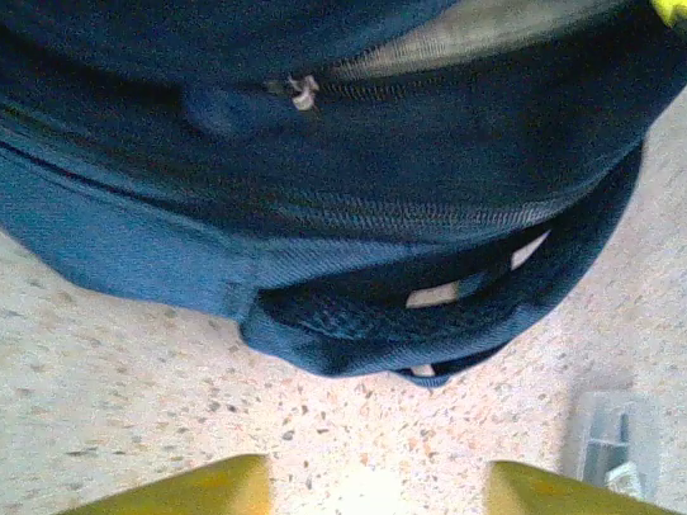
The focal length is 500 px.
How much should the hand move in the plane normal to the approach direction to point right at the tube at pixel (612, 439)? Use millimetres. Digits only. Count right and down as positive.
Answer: [+106, +82]
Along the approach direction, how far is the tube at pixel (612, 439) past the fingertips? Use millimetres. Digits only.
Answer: 104
